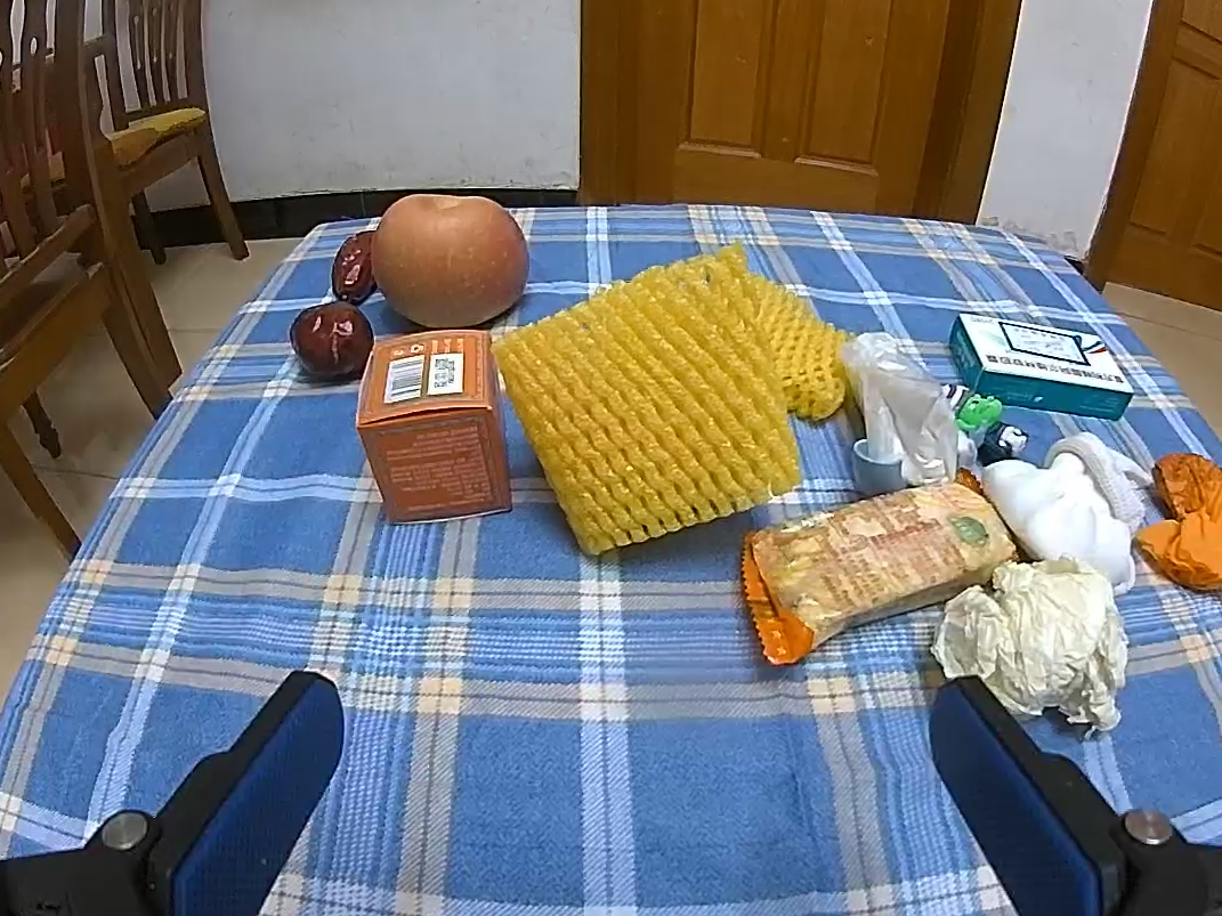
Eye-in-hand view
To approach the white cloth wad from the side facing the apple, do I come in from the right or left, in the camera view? Left
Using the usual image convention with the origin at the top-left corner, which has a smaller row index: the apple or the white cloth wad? The apple
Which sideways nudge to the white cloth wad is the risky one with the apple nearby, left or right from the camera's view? Left
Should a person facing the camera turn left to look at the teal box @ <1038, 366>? Yes
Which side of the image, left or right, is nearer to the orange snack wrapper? Right
